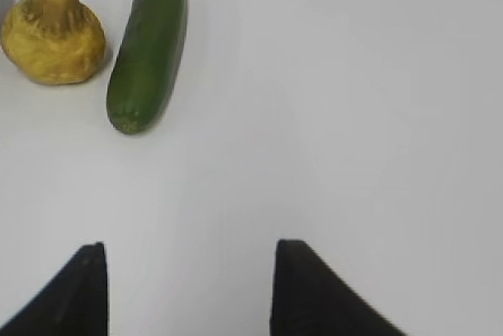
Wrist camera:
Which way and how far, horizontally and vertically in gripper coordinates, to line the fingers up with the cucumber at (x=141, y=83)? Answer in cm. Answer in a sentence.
In the gripper's frame, pointing the fingers straight at the cucumber at (x=141, y=83) calls for a shift of 2.9 cm to the left and 3.5 cm down.
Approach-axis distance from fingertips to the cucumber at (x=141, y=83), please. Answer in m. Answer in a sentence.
To be level with the cucumber at (x=141, y=83), the gripper must still advance 0.275 m.
